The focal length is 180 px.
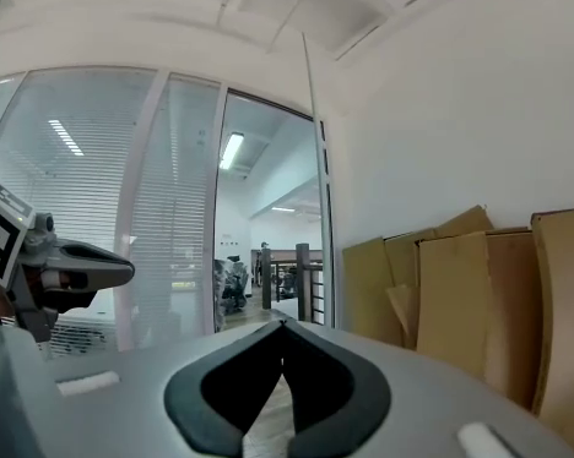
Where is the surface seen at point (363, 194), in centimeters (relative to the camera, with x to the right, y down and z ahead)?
(57.9, -26.6, 132.7)

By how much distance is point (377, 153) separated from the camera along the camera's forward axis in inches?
49.03

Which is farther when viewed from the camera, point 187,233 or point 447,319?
point 187,233

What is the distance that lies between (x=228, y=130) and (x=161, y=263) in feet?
2.889

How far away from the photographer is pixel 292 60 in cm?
139.7

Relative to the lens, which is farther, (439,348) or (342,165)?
(342,165)

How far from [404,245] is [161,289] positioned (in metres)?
1.256

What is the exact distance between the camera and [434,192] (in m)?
0.874

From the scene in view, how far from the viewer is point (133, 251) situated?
718 mm

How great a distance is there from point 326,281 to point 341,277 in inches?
5.09

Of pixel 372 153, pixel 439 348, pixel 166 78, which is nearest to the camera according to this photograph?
pixel 439 348

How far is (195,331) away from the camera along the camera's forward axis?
804 mm

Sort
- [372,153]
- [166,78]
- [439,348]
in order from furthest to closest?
1. [372,153]
2. [166,78]
3. [439,348]

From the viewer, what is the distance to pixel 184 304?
0.809m

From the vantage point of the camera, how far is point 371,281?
102.1cm

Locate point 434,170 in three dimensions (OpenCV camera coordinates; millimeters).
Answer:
(850, -340, 873)

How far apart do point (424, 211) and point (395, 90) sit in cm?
99.7

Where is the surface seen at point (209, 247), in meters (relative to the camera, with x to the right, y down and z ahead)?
(-0.402, 0.097, 0.909)

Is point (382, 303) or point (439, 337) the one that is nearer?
point (439, 337)

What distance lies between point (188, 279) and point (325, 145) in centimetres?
136.3

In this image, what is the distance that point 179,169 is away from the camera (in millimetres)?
880

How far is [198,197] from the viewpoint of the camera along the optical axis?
918mm

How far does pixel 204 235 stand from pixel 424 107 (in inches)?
61.66
